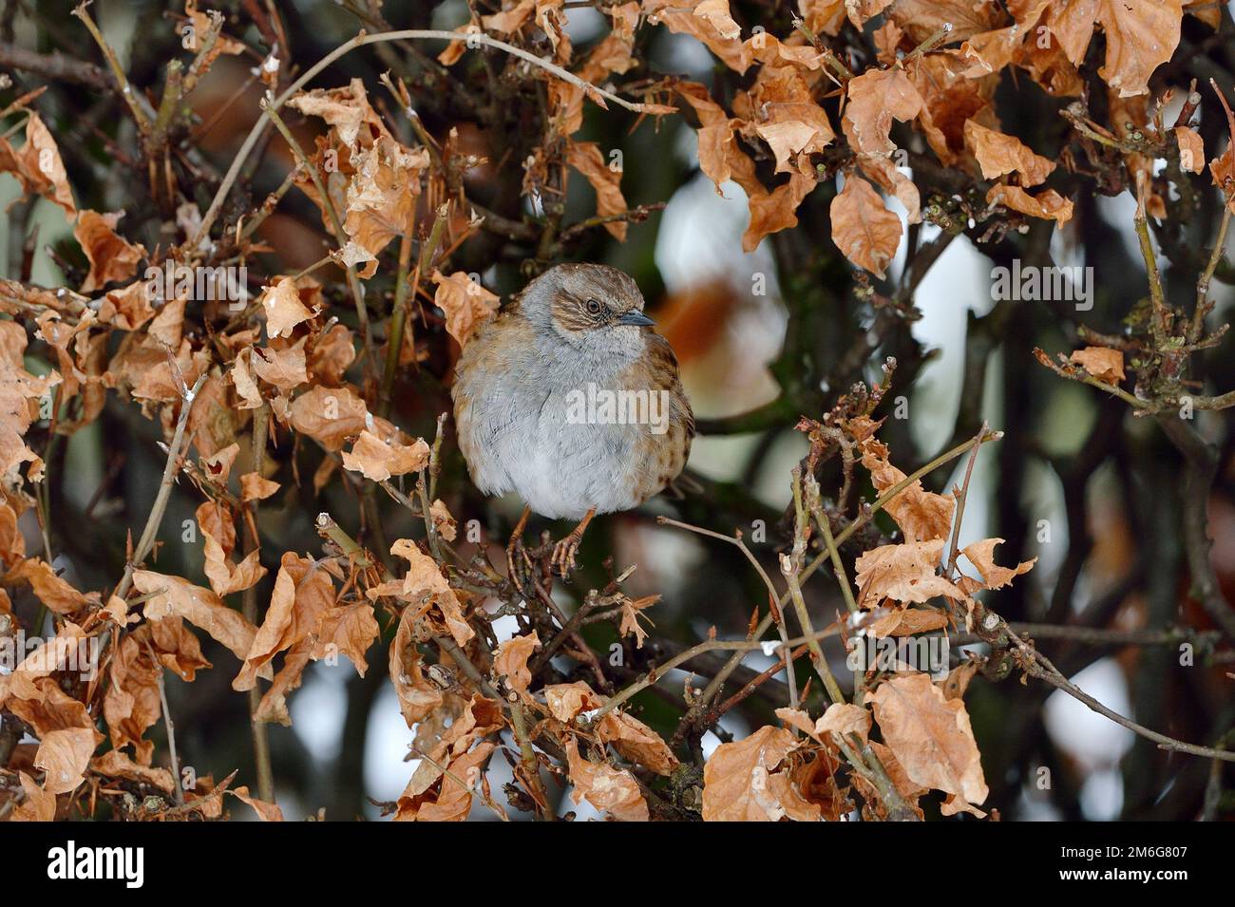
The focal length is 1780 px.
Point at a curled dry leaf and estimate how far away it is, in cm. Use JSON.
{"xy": [930, 737], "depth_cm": 42.1}
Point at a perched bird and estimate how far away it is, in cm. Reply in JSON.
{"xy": [571, 403], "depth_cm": 54.0}
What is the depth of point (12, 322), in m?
0.497
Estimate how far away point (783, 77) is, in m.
0.485
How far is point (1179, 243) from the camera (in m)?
0.552
